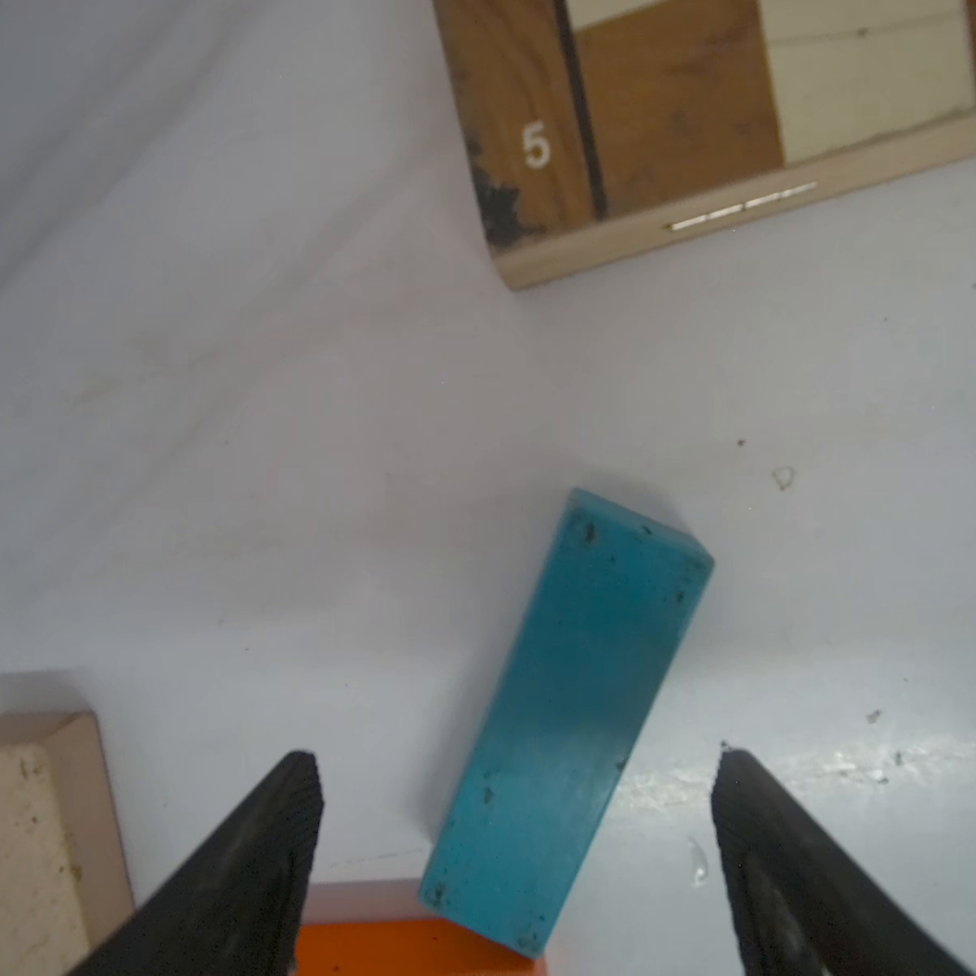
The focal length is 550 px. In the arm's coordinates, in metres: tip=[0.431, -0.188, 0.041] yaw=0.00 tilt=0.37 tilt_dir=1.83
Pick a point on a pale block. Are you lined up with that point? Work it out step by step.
Pale block: at (28, 836)
Going straight down, the gripper lands at: (527, 734)
Gap right in the picture ≈ -0.115 m
Gap up in the picture ≈ -0.030 m
Picture right, in the arm's axes = (cos(yaw), sin(yaw)) = (cos(0.00), sin(0.00)) = (1.000, 0.000)
Picture up, in the arm's axes = (-sin(yaw), cos(yaw)) = (0.000, 1.000)
Move = gap right × picture right + gap up × picture up = -0.115 × (1.000, 0.000) + (-0.030) × (0.000, 1.000) = (-0.115, -0.030) m
Target = tip + move = (0.431, -0.188) + (-0.115, -0.030) = (0.316, -0.218) m
Distance to move = √((-0.115)² + (-0.030)²) = 0.119 m
Lined up (within 0.02 m)? 0.119 ≥ 0.02, so no
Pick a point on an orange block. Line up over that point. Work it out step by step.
Orange block: at (413, 938)
Going straight down, the gripper lands at: (527, 734)
Gap right in the picture ≈ -0.028 m
Gap up in the picture ≈ -0.057 m
Picture right, in the arm's axes = (cos(yaw), sin(yaw)) = (cos(0.00), sin(0.00)) = (1.000, 0.000)
Picture up, in the arm's axes = (-sin(yaw), cos(yaw)) = (0.000, 1.000)
Move = gap right × picture right + gap up × picture up = -0.028 × (1.000, 0.000) + (-0.057) × (0.000, 1.000) = (-0.028, -0.057) m
Target = tip + move = (0.431, -0.188) + (-0.028, -0.057) = (0.403, -0.245) m
Distance to move = √((-0.028)² + (-0.057)²) = 0.064 m
Lined up already (within 0.02 m)? 0.064 ≥ 0.02, so no
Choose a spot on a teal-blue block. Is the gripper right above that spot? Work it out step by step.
Teal-blue block: at (569, 718)
Going straight down, the gripper lands at: (527, 734)
Gap right in the picture ≈ 0.009 m
Gap up in the picture ≈ 0.004 m
Picture right, in the arm's axes = (cos(yaw), sin(yaw)) = (cos(0.00), sin(0.00)) = (1.000, 0.000)
Picture up, in the arm's axes = (-sin(yaw), cos(yaw)) = (0.000, 1.000)
Move = gap right × picture right + gap up × picture up = 0.009 × (1.000, 0.000) + 0.004 × (0.000, 1.000) = (0.009, 0.004) m
Target = tip + move = (0.431, -0.188) + (0.009, 0.004) = (0.440, -0.184) m
Distance to move = √(0.009² + 0.004²) = 0.010 m
Lined up (within 0.02 m)? 0.010 < 0.02, so yes
